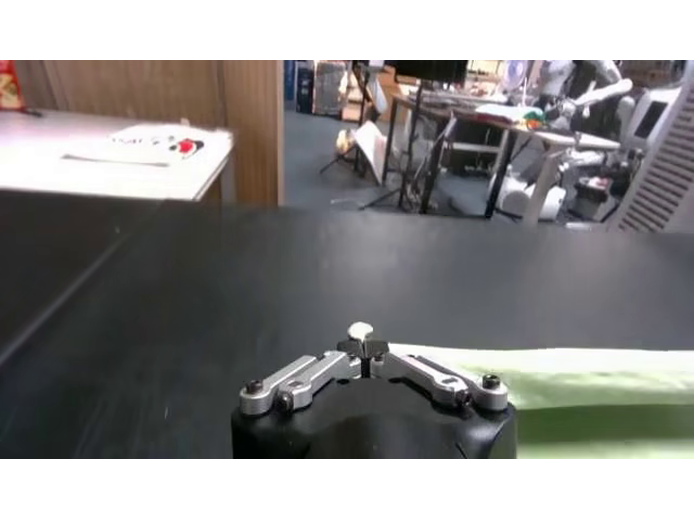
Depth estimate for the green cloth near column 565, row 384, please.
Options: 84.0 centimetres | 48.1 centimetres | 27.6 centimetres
27.6 centimetres
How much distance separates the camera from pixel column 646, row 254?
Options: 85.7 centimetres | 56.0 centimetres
56.0 centimetres
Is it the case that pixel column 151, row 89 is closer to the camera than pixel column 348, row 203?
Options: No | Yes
Yes
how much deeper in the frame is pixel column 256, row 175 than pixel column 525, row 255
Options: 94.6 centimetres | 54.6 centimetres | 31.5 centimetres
54.6 centimetres
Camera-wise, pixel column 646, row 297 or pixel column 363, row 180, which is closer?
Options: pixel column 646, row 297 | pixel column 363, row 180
pixel column 646, row 297
